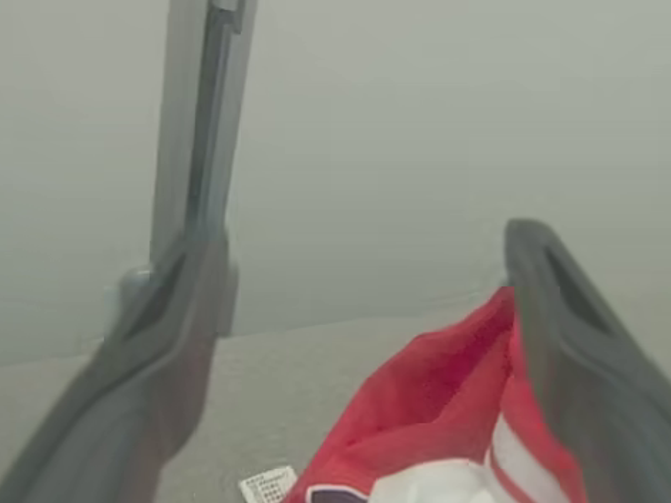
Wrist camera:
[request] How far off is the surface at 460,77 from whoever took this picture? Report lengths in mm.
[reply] 688 mm
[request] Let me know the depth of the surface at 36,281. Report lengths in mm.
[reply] 636 mm
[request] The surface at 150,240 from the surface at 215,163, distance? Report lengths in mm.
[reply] 94 mm
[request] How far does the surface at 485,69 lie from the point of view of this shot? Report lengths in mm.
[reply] 692 mm
